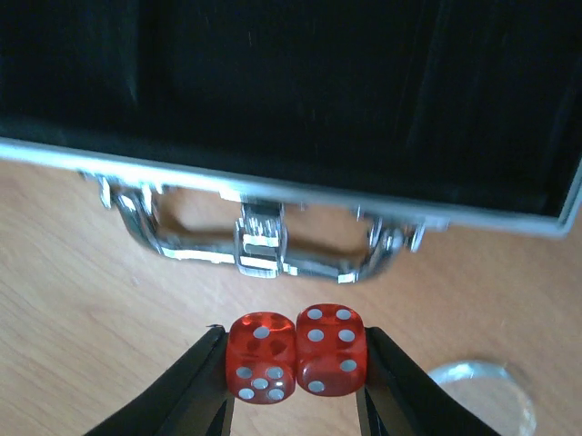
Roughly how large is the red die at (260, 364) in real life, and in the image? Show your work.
True size ≈ 2.1 cm
Endpoints: (260, 312), (260, 403)
Size in pixels = 403 - 312 = 91 px
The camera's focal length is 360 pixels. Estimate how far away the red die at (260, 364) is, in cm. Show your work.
Distance = focal length * true size / size in pixels = 360 * 2.1 / 91 = 8.3 cm
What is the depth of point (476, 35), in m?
0.116
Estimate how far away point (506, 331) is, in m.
0.166
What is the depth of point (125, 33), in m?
0.116
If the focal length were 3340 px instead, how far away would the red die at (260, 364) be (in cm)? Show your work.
Distance = focal length * true size / size in pixels = 3340 * 2.1 / 91 = 77.1 cm
